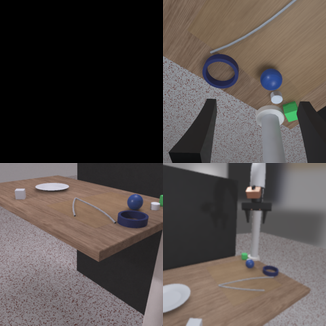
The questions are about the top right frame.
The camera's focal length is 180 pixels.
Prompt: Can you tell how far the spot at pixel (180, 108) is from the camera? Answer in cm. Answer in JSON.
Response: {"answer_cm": 180.0}

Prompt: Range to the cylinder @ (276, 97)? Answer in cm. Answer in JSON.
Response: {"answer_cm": 49.9}

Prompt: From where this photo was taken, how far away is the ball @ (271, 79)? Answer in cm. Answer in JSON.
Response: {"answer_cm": 42.8}

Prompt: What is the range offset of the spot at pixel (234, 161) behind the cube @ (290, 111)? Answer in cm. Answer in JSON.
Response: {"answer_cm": 186.1}

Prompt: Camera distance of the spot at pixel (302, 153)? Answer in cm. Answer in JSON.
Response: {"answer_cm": 221.4}

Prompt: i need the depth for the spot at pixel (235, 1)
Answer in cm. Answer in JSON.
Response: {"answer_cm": 37.3}

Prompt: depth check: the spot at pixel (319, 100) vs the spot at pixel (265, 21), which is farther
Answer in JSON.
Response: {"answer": "spot at pixel (319, 100)"}

